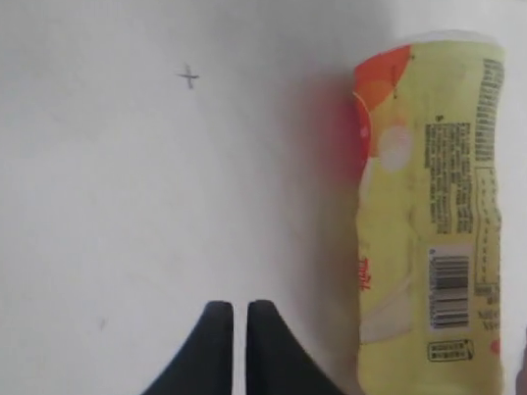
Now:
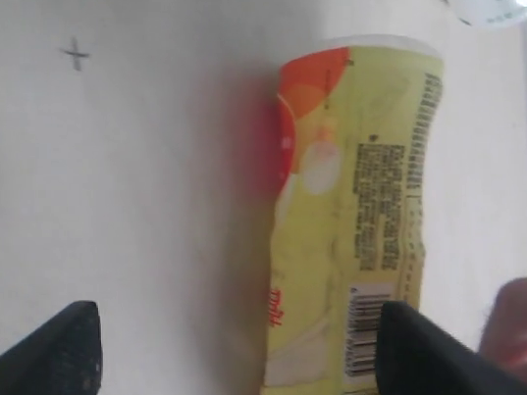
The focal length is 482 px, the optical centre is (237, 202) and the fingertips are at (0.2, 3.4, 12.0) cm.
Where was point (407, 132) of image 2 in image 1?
[471, 111]
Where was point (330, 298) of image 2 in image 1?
[411, 260]
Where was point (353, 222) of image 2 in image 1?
[427, 192]
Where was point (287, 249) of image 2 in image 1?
[369, 222]
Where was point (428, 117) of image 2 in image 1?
[491, 96]
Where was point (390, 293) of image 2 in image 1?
[467, 255]
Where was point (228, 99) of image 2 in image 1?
[310, 100]
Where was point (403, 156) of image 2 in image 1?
[469, 132]
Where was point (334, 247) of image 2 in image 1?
[411, 215]
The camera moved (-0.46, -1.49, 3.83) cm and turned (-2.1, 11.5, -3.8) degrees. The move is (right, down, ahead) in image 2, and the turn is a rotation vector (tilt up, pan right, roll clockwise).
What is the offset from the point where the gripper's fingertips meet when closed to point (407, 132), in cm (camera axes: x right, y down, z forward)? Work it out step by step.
In image 1: (471, 111)
Lens distortion: small
Corrected for the turn = (471, 111) rotated by (2.1, -11.5, 3.8) degrees = (367, 111)
Parallax in x = 367 − 407 = -40 px
Pixels from centre = 367 − 237 = 130 px
Depth = (focal length × move right − pixels from centre × move ahead) ÷ parallax = (482 × (-0.46) − 130 × 3.83) ÷ (-40) = (-221.72 − 497.9) ÷ (-40) = -719.62 ÷ (-40) = 18.0 cm
Right of the camera = (x − centre x) × depth ÷ focal length = (407 − 237) × 18.0 ÷ 482 = 6.3 cm
Down from the camera = (y − centre y) × depth ÷ focal length = (132 − 202) × 18.0 ÷ 482 = -2.6 cm
From the fingertips = (right, down, depth) − fingertips = (6.3, -2.6, 18.0) − (0.2, 3.4, 12.0) = (6.1, -6.0, 6.0) cm
Would closing now pinch that exact spot? no
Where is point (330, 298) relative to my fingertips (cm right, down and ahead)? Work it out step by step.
In image 1: (411, 260)
Lens distortion: small
Corrected for the turn = (411, 260) rotated by (2.1, -11.5, 3.8) degrees = (304, 247)
Parallax in y = 247 − 298 = -51 px
Pixels from centre = 247 − 202 = 45 px
Depth = (focal length × move down − pixels from centre × move ahead) ÷ parallax = (482 × (-1.49) − 45 × 3.83) ÷ (-51) = (-718.18 − 172.35) ÷ (-51) = -890.53 ÷ (-51) = 17.5 cm
Right of the camera = (x − centre x) × depth ÷ focal length = (330 − 237) × 17.5 ÷ 482 = 3.4 cm
Down from the camera = (y − centre y) × depth ÷ focal length = (298 − 202) × 17.5 ÷ 482 = 3.5 cm
From the fingertips = (right, down, depth) − fingertips = (3.4, 3.5, 17.5) − (0.2, 3.4, 12.0) = (3.2, 0.1, 5.5) cm
Would closing now pinch that exact spot? no
